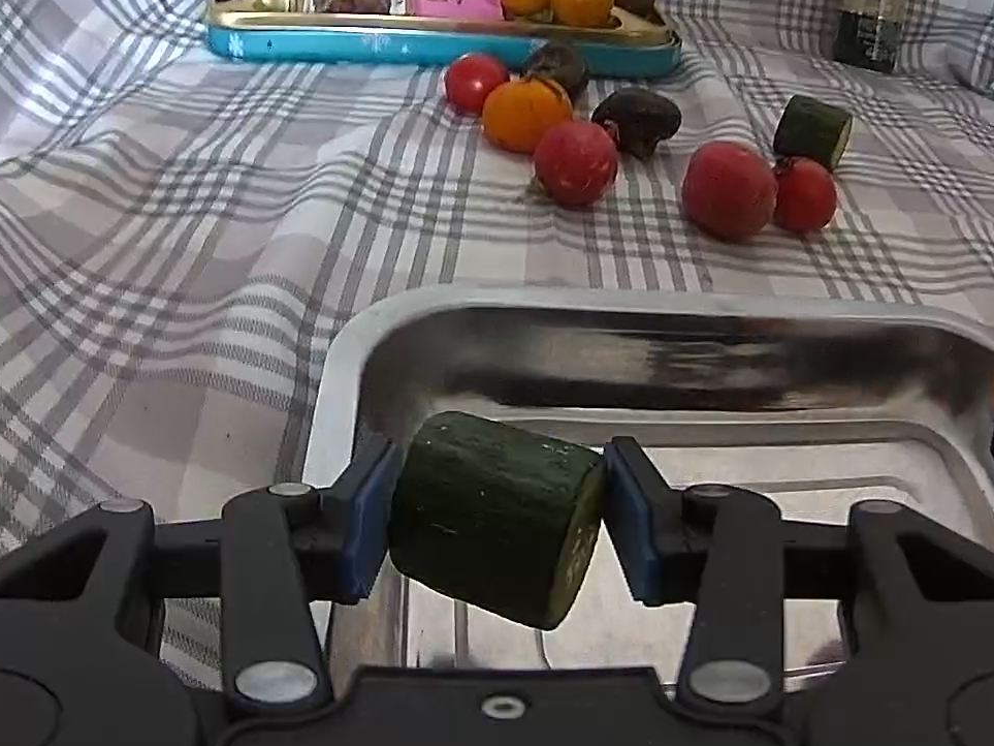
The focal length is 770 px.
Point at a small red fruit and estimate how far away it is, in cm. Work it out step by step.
Location: (473, 79)
Edge pixels: (452, 105), (492, 56)
Span in pixels = sqrt((492 - 452)^2 + (105 - 56)^2) = 63 px
Actual span ≈ 3.3 cm
Depth = focal length * actual span / span in pixels = 770 * 3.3 / 63 = 40.3 cm
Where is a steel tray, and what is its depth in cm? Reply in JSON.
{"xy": [822, 405], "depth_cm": 25.8}
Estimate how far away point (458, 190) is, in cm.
32.6
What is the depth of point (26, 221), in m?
0.232
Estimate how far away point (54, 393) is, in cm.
17.5
